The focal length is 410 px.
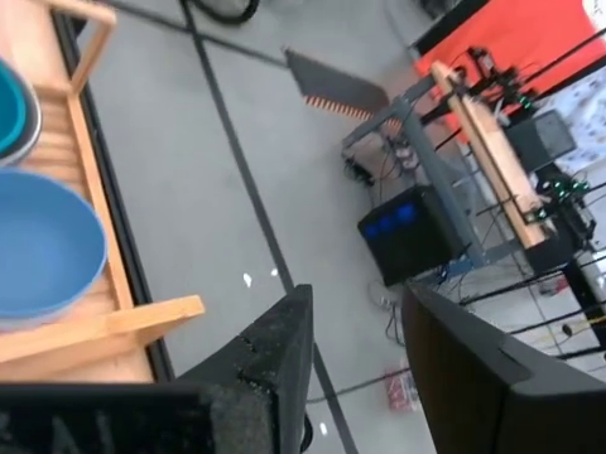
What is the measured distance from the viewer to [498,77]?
2512 mm

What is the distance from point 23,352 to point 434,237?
2153mm

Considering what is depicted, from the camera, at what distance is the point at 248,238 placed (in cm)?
187.9

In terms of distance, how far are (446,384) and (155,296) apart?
59.17 inches

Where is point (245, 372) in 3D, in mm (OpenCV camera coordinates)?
(-8, 22, 60)

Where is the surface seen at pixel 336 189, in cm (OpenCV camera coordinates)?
(21.2, -23.2, 255.6)

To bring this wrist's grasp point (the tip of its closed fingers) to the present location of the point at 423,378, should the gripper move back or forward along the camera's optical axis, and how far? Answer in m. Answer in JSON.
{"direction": "back", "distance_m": 0.021}

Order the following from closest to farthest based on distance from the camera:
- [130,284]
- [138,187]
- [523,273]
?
[130,284] → [138,187] → [523,273]

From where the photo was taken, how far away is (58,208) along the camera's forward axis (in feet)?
1.38

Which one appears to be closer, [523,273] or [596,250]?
[596,250]

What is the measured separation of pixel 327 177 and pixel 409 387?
1305 millimetres

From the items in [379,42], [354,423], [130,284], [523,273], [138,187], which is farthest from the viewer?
[379,42]

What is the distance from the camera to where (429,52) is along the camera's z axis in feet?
15.73

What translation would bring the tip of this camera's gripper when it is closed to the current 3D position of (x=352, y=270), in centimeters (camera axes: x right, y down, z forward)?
(27.1, 22.9, 220.8)

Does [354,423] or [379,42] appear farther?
[379,42]

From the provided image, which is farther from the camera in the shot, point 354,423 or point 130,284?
point 354,423

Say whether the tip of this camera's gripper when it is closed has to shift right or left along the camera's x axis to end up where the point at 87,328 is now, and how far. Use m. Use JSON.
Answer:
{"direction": "left", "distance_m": 0.192}

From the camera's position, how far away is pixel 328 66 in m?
3.24

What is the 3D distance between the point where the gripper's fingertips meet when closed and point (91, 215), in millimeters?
391

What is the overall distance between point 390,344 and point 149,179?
5.001 feet

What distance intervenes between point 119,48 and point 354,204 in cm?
153.7

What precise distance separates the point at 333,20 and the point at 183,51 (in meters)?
2.06

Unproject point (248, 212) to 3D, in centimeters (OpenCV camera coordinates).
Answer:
(-26.0, -6.8, 195.5)

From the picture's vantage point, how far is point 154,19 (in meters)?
2.10

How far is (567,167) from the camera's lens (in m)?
4.10

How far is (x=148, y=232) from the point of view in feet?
5.09

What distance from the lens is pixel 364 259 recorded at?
8.015 feet
